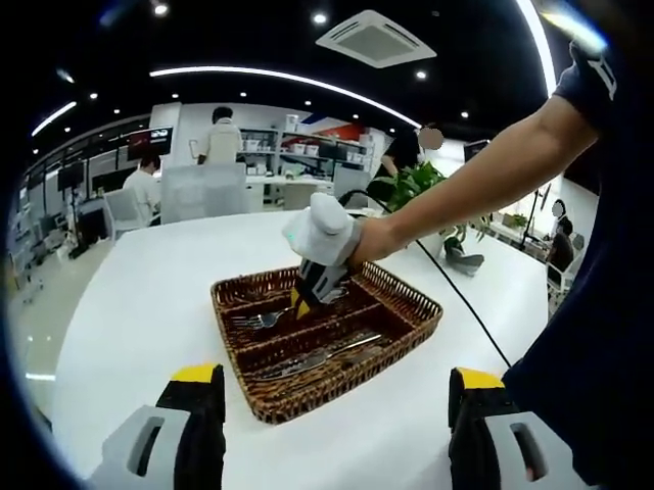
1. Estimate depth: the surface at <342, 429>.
I'd say 19.3 cm.
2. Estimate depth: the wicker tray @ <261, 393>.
I'd say 21.6 cm.
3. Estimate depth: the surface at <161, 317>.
I'd say 28.0 cm.
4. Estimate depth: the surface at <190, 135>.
I'd say 303.6 cm.
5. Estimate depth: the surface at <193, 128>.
I'd say 300.8 cm.
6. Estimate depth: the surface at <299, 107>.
I'd say 390.7 cm.
